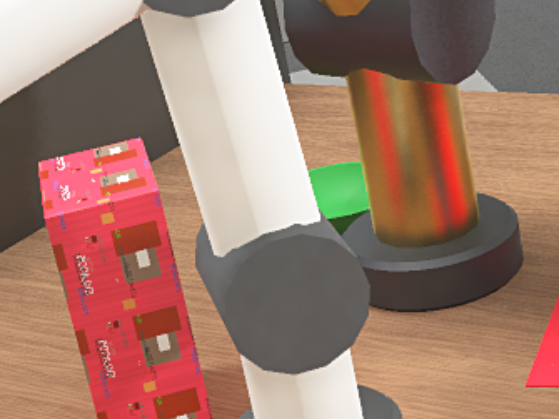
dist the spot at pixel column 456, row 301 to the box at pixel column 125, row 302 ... 23.3 centimetres
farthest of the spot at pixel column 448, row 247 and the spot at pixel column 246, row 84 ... the spot at pixel column 448, row 247
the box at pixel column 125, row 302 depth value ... 83.9 centimetres
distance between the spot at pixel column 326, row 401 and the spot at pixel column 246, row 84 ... 16.9 centimetres
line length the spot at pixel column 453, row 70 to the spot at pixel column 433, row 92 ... 2.2 centimetres
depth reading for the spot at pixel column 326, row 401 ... 77.2 centimetres
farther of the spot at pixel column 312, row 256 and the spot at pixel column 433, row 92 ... the spot at pixel column 433, row 92
